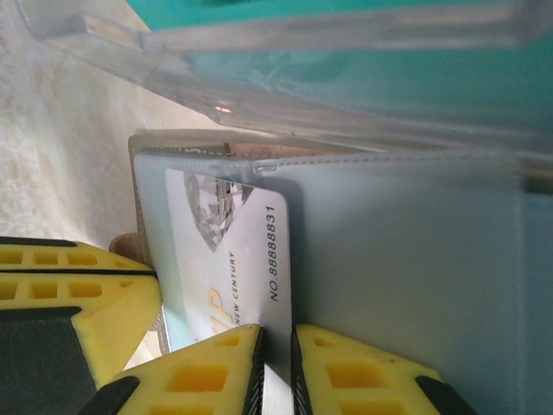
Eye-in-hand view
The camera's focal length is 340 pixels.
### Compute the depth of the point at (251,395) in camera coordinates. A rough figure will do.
~6 cm.

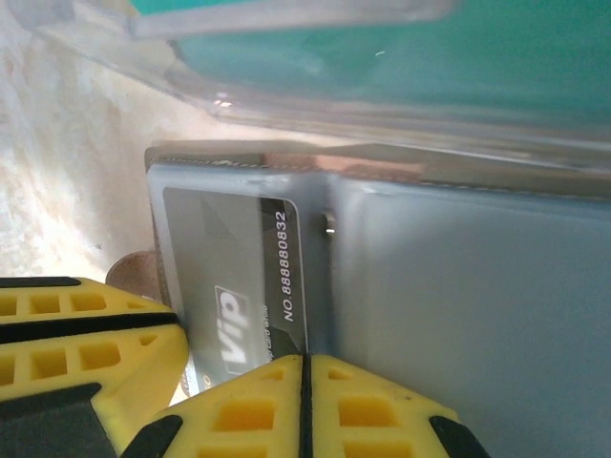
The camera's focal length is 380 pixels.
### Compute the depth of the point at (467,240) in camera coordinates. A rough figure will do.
~7 cm.

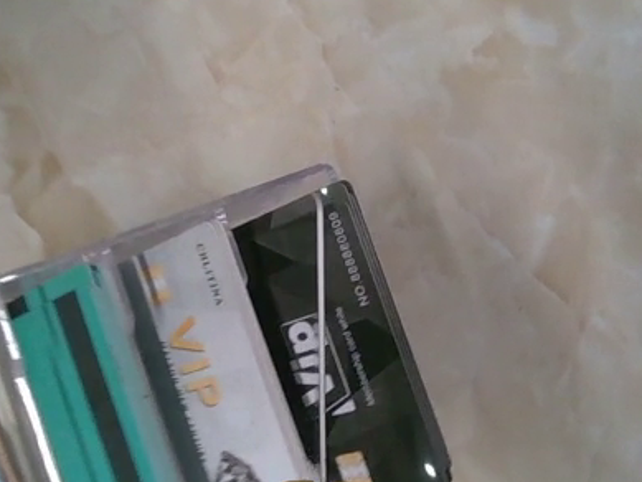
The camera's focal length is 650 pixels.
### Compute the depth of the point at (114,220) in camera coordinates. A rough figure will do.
~23 cm.

